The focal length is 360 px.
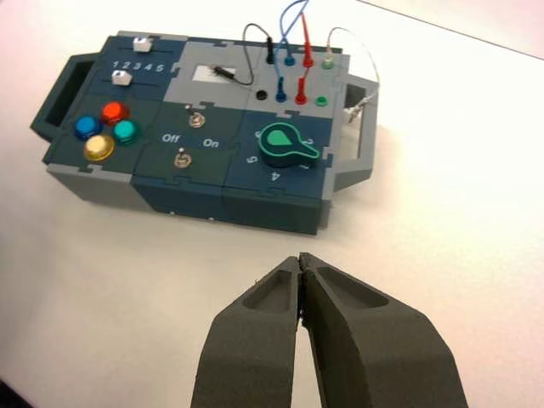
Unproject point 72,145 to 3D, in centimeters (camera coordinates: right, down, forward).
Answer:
(-22.4, -6.6, 40.9)

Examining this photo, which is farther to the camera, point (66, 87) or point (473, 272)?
point (66, 87)

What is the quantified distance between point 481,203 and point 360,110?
176 millimetres

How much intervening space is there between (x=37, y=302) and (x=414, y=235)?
0.439 m

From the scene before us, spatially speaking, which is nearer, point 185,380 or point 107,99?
point 185,380

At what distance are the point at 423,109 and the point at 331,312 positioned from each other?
1.479ft

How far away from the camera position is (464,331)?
0.357 metres

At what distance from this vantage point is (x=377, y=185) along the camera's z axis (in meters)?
0.434

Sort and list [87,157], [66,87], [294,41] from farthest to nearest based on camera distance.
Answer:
[294,41], [66,87], [87,157]

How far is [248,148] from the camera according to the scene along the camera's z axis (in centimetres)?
38.5

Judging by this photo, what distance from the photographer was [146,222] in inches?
17.69

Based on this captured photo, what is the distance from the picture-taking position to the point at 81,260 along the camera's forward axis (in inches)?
17.21

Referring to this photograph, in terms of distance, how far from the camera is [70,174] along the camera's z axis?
39.1 cm

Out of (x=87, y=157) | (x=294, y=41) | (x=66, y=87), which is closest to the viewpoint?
(x=87, y=157)

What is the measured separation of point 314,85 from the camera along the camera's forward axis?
16.34 inches

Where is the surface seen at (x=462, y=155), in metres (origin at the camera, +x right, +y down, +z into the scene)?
(0.234, -0.060, 0.437)

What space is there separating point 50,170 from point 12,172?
0.527 feet

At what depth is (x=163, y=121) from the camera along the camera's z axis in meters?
0.412

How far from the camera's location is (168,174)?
381 millimetres

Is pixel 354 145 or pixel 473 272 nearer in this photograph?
pixel 473 272

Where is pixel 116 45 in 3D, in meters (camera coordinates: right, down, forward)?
(-0.204, -0.208, 0.473)

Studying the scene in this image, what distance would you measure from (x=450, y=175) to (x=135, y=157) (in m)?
0.364

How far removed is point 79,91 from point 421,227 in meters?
0.439
